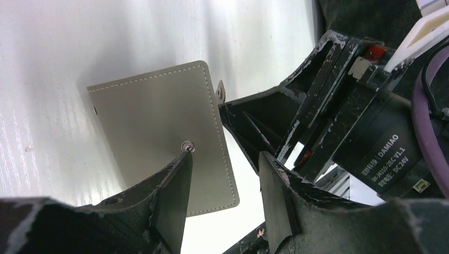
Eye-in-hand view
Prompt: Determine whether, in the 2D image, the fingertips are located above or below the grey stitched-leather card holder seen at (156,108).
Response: Below.

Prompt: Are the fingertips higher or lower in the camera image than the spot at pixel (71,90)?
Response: Lower.

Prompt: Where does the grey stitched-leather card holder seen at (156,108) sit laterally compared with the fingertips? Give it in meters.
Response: Left: 0.044 m.

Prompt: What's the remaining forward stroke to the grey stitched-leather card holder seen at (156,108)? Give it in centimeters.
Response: 2.3 cm.

